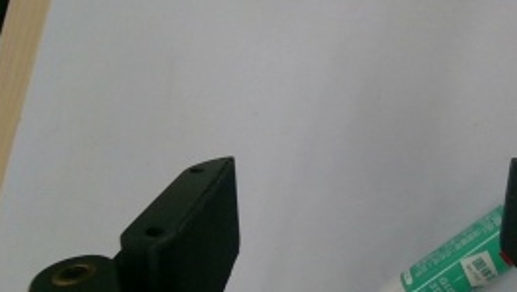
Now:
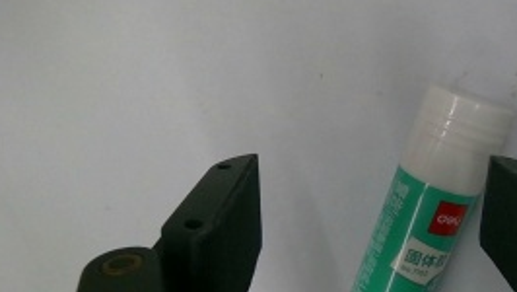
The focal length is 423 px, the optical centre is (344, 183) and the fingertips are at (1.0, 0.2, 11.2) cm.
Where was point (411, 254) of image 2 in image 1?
[479, 260]
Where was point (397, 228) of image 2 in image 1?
[476, 239]
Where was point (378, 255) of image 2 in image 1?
[454, 251]
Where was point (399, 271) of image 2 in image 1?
[463, 267]
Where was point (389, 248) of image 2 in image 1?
[464, 249]
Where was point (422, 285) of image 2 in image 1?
[471, 284]
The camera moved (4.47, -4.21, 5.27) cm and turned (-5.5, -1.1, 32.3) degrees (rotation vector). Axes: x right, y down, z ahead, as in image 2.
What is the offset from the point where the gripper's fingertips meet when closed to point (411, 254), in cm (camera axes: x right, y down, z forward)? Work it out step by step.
Same point in image 1: (479, 260)
Lens distortion: small
Without the rotation = (479, 260) rotated by (5.5, 1.1, -32.3) degrees = (496, 135)
Disparity in y = 135 - 254 = -119 px
Pixels from centre = 135 - 183 = -48 px
Depth = (focal length * move down - pixels from centre * move ahead) / disparity = (423 * (-4.21) - (-48) * 5.27) / (-119) = (-1780.83 - (-252.96)) / (-119) = -1527.87 / (-119) = 12.8 cm
Right of the camera = (x - centre x) * depth / focal length = (411 - 344) * 12.8 / 423 = 2.0 cm
Down from the camera = (y - centre y) * depth / focal length = (254 - 183) * 12.8 / 423 = 2.1 cm
Offset = (right, down, depth) - fingertips = (2.0, 2.1, 12.8) - (1.0, 0.2, 11.2) = (1.0, 1.9, 1.6) cm
Between the fingers? no
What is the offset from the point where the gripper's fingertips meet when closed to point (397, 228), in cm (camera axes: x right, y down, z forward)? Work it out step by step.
Same point in image 1: (476, 239)
Lens distortion: small
Without the rotation = (476, 239) rotated by (5.5, 1.1, -32.3) degrees = (483, 119)
Disparity in y = 119 - 228 = -109 px
Pixels from centre = 119 - 183 = -64 px
Depth = (focal length * move down - pixels from centre * move ahead) / disparity = (423 * (-4.21) - (-64) * 5.27) / (-109) = (-1780.83 - (-337.28)) / (-109) = -1443.55 / (-109) = 13.2 cm
Right of the camera = (x - centre x) * depth / focal length = (397 - 344) * 13.2 / 423 = 1.7 cm
Down from the camera = (y - centre y) * depth / focal length = (228 - 183) * 13.2 / 423 = 1.4 cm
Offset = (right, down, depth) - fingertips = (1.7, 1.4, 13.2) - (1.0, 0.2, 11.2) = (0.7, 1.2, 2.0) cm
Between the fingers? no
